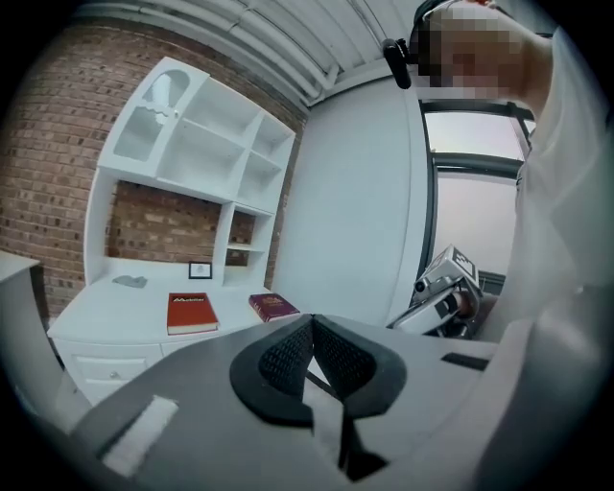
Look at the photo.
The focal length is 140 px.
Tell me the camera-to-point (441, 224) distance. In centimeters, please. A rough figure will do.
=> 81
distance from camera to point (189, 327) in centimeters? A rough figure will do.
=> 34
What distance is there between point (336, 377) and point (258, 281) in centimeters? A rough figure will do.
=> 98
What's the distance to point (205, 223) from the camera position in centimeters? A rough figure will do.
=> 87
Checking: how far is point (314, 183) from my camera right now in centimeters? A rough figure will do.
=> 119
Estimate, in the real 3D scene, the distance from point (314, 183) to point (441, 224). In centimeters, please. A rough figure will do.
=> 104
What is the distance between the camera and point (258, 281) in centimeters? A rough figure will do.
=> 96
